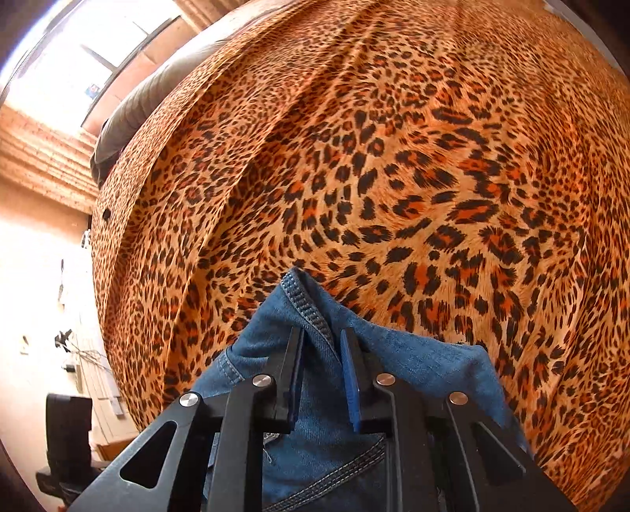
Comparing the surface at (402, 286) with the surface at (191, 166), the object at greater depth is the surface at (191, 166).
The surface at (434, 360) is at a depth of 11cm.
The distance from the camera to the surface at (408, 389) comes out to 7cm.
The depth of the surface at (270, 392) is 7cm.
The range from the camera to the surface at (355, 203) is 16cm.
